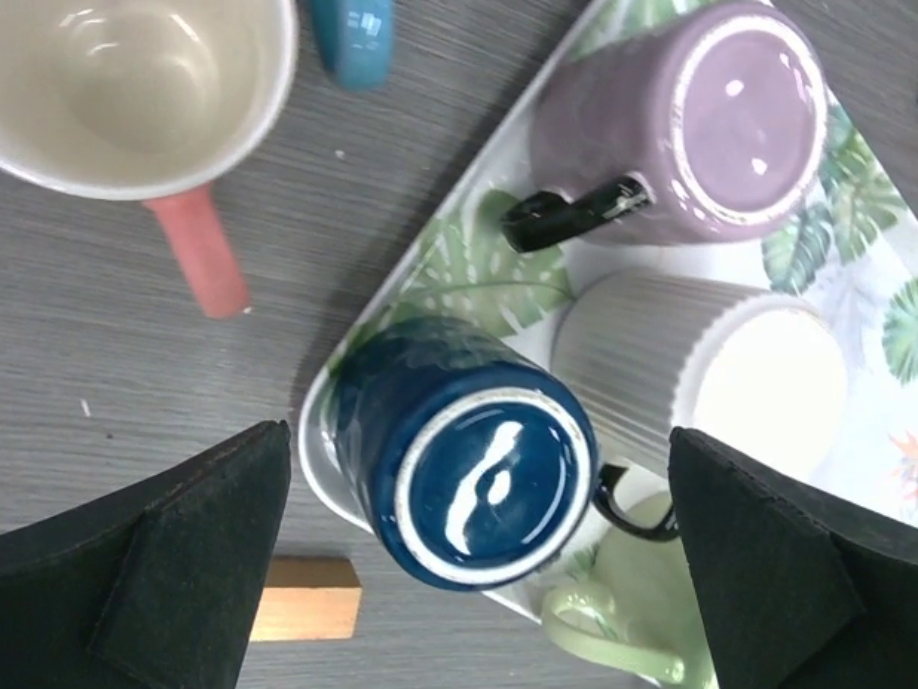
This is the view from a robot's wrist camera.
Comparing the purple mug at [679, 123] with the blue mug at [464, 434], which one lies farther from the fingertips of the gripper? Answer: The purple mug
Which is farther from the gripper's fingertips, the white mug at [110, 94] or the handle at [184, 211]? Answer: The white mug
